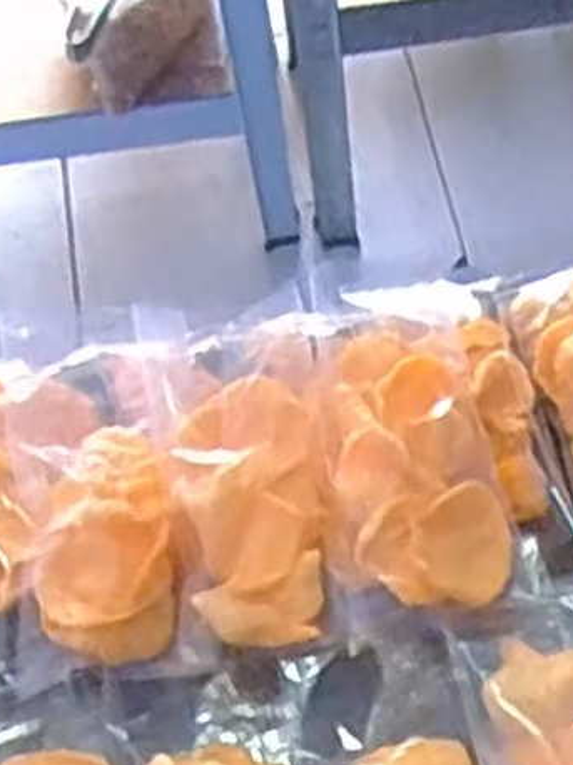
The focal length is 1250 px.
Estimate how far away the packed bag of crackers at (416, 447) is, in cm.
63.6
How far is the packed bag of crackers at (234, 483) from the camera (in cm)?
63.4
